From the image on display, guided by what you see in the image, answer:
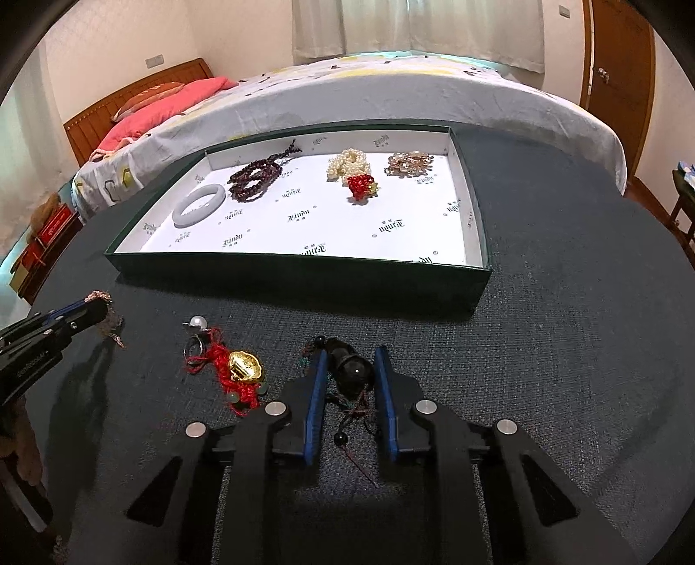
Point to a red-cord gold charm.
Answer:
(243, 370)

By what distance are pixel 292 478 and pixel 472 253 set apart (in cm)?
15.3

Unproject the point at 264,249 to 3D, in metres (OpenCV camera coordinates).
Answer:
(-0.065, -0.031, 0.190)

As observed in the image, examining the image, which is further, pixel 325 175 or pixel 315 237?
pixel 325 175

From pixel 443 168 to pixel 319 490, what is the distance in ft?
0.90

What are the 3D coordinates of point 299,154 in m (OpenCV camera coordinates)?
(-0.062, -0.165, 0.289)

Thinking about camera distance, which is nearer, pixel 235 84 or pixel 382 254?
pixel 382 254

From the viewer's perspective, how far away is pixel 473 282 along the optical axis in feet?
0.39

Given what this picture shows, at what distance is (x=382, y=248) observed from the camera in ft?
0.57

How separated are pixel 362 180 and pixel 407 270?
11.5 centimetres

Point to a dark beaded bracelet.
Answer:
(351,370)

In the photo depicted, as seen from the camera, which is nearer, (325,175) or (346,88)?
(325,175)

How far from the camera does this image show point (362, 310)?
147mm

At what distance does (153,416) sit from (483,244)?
0.707ft

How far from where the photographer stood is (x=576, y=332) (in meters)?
0.12

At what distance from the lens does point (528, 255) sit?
0.16 meters

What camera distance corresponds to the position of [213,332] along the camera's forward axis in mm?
142

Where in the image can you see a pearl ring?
[198, 335]

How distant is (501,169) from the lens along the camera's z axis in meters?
0.24

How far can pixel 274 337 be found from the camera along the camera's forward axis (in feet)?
0.47
